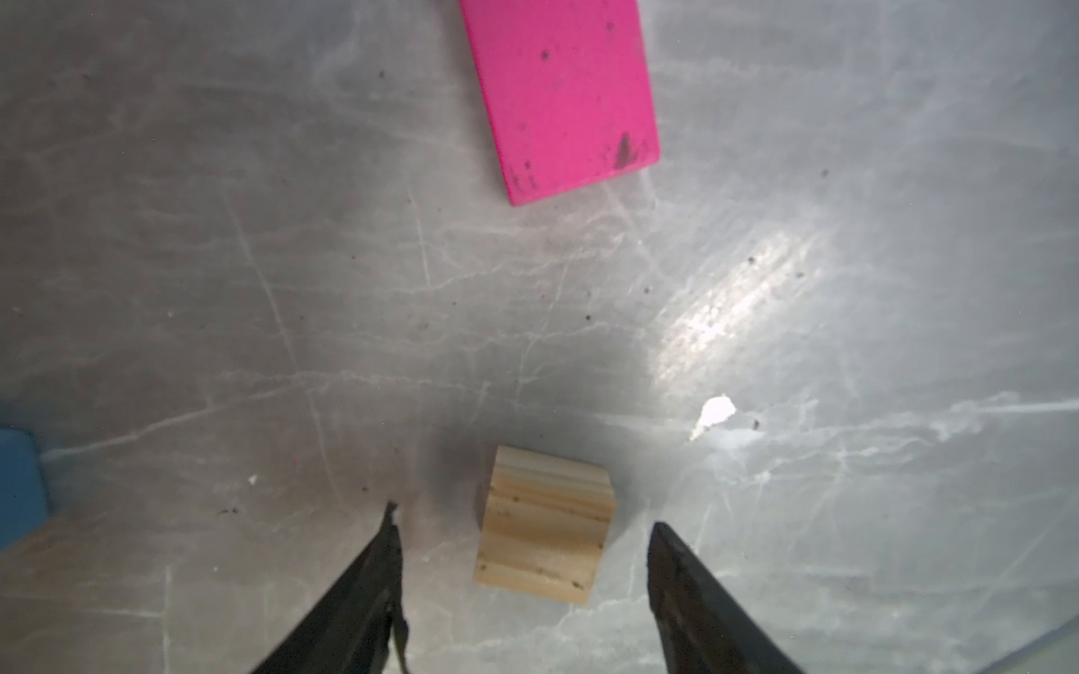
### how far away is the wood block at (548, 513) from the camera in this shot
approximately 91 mm

### From this photo, how wide is the wood block at (548, 513)?
approximately 30 mm

